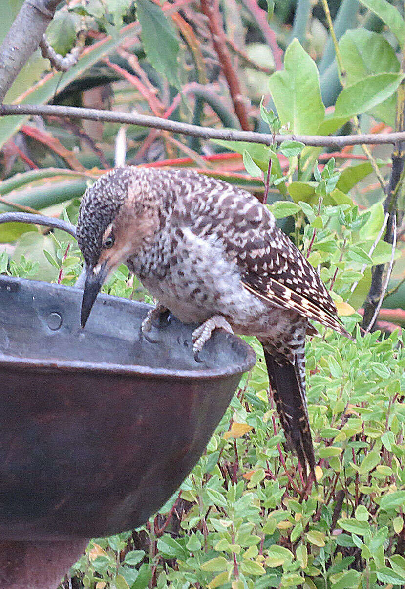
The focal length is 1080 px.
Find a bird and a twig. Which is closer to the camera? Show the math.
Bird: at (210, 271), depth ~ 71.0 cm
Twig: at (388, 274), depth ~ 87.4 cm
Depths: 71.0 < 87.4
Closer to the camera: bird
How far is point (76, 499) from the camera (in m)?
0.52
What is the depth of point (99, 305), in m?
0.65
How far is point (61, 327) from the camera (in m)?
0.64
